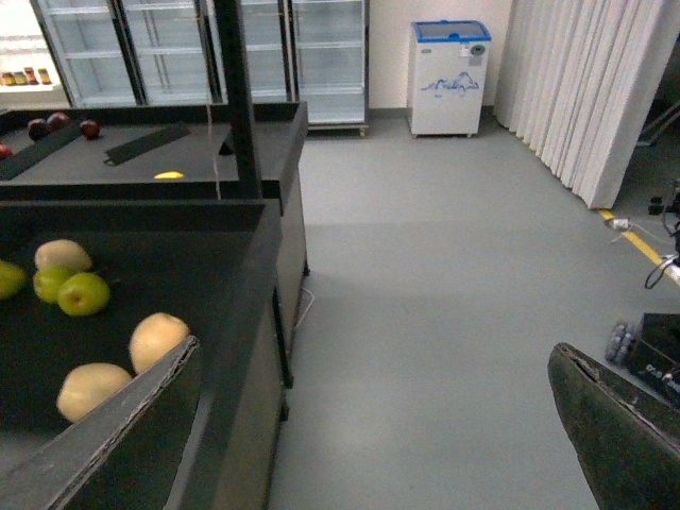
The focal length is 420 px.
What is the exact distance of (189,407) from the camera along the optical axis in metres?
0.09

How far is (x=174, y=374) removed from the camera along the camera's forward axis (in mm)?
84

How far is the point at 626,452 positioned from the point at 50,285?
34.44 inches

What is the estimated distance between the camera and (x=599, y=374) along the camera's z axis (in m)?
0.08

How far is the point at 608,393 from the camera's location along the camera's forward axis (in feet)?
0.26

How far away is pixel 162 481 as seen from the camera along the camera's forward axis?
0.269 feet

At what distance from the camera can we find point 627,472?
7.6 cm

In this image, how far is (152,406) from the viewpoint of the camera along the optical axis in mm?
76

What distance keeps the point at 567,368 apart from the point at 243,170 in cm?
89.2

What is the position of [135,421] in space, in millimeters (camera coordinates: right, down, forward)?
(-35, 28, 72)

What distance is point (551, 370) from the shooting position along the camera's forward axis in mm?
99

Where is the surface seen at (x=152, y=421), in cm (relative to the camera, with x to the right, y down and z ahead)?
(-3.4, 2.9, 7.7)

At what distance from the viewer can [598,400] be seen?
0.08 m

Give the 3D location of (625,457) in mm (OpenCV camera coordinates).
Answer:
(52, 36, 76)
